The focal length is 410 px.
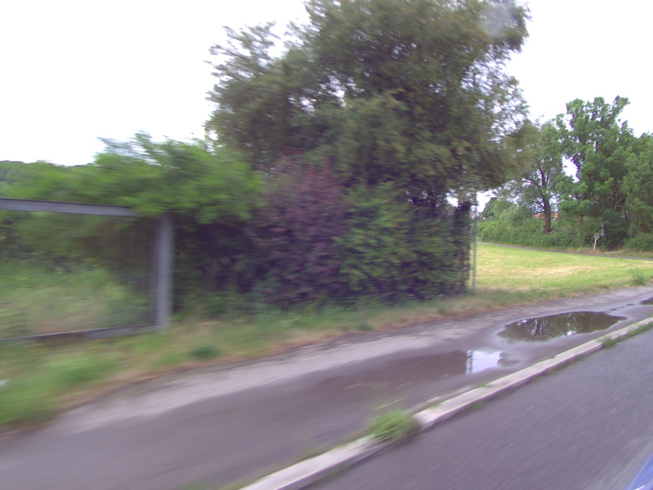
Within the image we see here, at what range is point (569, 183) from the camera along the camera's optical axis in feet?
136

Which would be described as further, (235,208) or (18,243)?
(235,208)

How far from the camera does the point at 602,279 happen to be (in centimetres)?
1382

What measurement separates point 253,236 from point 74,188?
2.69 meters

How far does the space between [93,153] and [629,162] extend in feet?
148

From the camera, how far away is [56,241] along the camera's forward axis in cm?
627

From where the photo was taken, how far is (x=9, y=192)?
5347mm

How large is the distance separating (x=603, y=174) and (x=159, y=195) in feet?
152

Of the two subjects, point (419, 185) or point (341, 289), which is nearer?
point (341, 289)

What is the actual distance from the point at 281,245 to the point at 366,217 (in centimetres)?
169

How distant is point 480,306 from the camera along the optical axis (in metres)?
8.27

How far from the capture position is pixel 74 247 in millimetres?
6190

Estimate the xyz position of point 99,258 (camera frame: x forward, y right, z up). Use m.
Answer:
(6.49, -3.48, -0.19)

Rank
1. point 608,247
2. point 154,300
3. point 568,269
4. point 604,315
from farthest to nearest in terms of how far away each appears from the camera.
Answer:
point 608,247, point 568,269, point 604,315, point 154,300

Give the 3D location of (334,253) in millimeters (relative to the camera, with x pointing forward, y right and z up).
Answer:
(7098, 145, -140)

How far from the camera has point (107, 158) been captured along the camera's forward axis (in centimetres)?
607

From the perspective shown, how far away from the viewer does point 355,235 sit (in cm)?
709

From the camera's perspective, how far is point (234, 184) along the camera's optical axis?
21.8 ft

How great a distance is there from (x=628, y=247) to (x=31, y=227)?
1752 inches

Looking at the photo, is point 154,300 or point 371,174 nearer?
point 154,300

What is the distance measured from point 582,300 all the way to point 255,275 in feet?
25.4

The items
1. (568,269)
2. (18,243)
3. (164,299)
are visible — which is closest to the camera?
(18,243)

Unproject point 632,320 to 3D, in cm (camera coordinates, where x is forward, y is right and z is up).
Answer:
(742, 566, -134)
